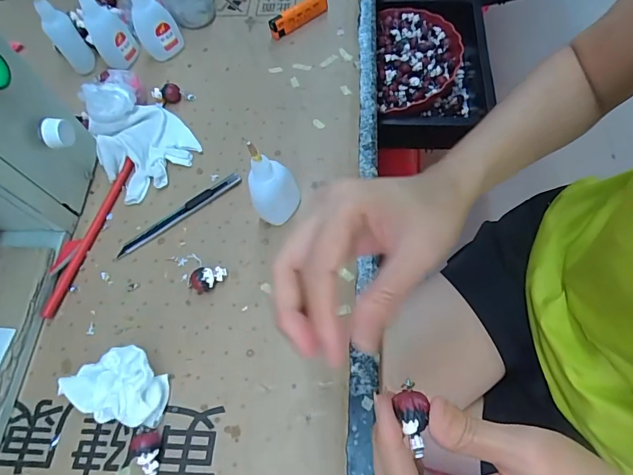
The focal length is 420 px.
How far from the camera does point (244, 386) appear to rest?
0.343 m

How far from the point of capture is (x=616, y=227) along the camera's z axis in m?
0.261

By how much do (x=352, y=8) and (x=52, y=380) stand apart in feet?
1.685

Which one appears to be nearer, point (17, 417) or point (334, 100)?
point (17, 417)

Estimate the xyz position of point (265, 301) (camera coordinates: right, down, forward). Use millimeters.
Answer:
(-42, 54, 368)

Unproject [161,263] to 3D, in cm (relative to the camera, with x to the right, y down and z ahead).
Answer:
(-14.0, 2.3, 40.2)

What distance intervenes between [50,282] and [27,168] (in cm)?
10.0

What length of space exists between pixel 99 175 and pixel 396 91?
441mm

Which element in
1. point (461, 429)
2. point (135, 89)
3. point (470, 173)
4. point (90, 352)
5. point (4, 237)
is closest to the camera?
point (461, 429)

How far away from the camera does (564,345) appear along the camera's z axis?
1.203 ft

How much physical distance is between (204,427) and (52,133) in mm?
277

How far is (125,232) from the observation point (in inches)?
16.60

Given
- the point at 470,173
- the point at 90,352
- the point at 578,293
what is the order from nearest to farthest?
the point at 470,173 → the point at 578,293 → the point at 90,352

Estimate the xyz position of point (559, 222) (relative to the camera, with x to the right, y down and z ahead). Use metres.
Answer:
(0.251, -0.016, 0.410)

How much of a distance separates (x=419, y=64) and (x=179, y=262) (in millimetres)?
501

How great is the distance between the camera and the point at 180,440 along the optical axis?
1.095 feet

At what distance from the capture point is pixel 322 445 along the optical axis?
0.317 meters

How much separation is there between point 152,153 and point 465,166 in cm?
32.4

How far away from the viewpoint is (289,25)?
508 millimetres

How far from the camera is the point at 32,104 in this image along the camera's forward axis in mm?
379

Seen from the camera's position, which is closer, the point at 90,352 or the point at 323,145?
the point at 90,352

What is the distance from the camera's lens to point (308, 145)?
1.427ft

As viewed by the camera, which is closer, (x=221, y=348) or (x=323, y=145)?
(x=221, y=348)
